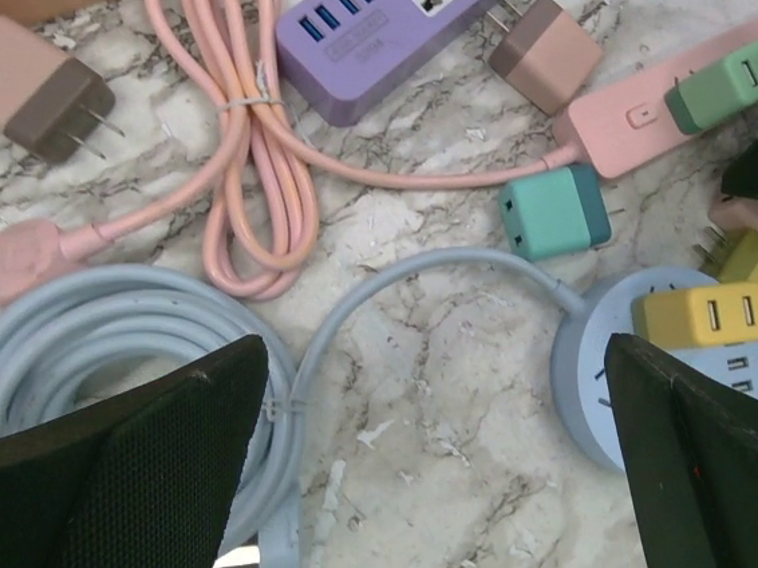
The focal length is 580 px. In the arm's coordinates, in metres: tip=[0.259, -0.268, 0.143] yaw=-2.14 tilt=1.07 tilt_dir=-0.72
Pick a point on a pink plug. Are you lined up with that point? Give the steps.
Pink plug: at (31, 253)
Spot straight below the gripper: (371, 358)
Gap right in the image ≈ -0.130 m
Gap up in the image ≈ 0.036 m
Image right, in the arm's axes = (cos(yaw), sin(yaw)) = (cos(-2.14), sin(-2.14)) = (-0.539, -0.842)
Image up, in the arm's axes = (-sin(yaw), cos(yaw)) = (0.842, -0.539)
Move = gap right * image right + gap up * image up = -0.130 * (-0.539, -0.842) + 0.036 * (0.842, -0.539) = (0.100, 0.090) m
Goal = tip + move = (0.259, -0.268) + (0.100, 0.090) = (0.359, -0.178) m
Distance to move = sqrt(0.100^2 + 0.090^2) = 0.135 m
Lined up (within 0.02 m)? 0.135 >= 0.02, so no
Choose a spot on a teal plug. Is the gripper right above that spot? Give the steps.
Teal plug: at (552, 205)
Spot straight below the gripper: (371, 358)
Gap right in the image ≈ 0.080 m
Gap up in the image ≈ 0.073 m
Image right, in the arm's axes = (cos(yaw), sin(yaw)) = (cos(-2.14), sin(-2.14)) = (-0.539, -0.842)
Image up, in the arm's axes = (-sin(yaw), cos(yaw)) = (0.842, -0.539)
Move = gap right * image right + gap up * image up = 0.080 * (-0.539, -0.842) + 0.073 * (0.842, -0.539) = (0.018, -0.107) m
Goal = tip + move = (0.259, -0.268) + (0.018, -0.107) = (0.277, -0.375) m
Distance to move = sqrt(0.018^2 + (-0.107)^2) = 0.109 m
Lined up (within 0.02 m)? 0.109 >= 0.02, so no
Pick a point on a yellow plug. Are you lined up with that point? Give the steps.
Yellow plug: at (706, 316)
Spot straight below the gripper: (371, 358)
Gap right in the image ≈ 0.127 m
Gap up in the image ≈ 0.016 m
Image right, in the arm's axes = (cos(yaw), sin(yaw)) = (cos(-2.14), sin(-2.14)) = (-0.539, -0.842)
Image up, in the arm's axes = (-sin(yaw), cos(yaw)) = (0.842, -0.539)
Move = gap right * image right + gap up * image up = 0.127 * (-0.539, -0.842) + 0.016 * (0.842, -0.539) = (-0.055, -0.116) m
Goal = tip + move = (0.259, -0.268) + (-0.055, -0.116) = (0.204, -0.384) m
Distance to move = sqrt((-0.055)^2 + (-0.116)^2) = 0.128 m
Lined up (within 0.02 m)? 0.128 >= 0.02, so no
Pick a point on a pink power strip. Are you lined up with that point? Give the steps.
Pink power strip: at (615, 125)
Spot straight below the gripper: (371, 358)
Gap right in the image ≈ 0.115 m
Gap up in the image ≈ 0.117 m
Image right, in the arm's axes = (cos(yaw), sin(yaw)) = (cos(-2.14), sin(-2.14)) = (-0.539, -0.842)
Image up, in the arm's axes = (-sin(yaw), cos(yaw)) = (0.842, -0.539)
Move = gap right * image right + gap up * image up = 0.115 * (-0.539, -0.842) + 0.117 * (0.842, -0.539) = (0.037, -0.160) m
Goal = tip + move = (0.259, -0.268) + (0.037, -0.160) = (0.296, -0.428) m
Distance to move = sqrt(0.037^2 + (-0.160)^2) = 0.164 m
Lined up (within 0.02 m)? 0.164 >= 0.02, so no
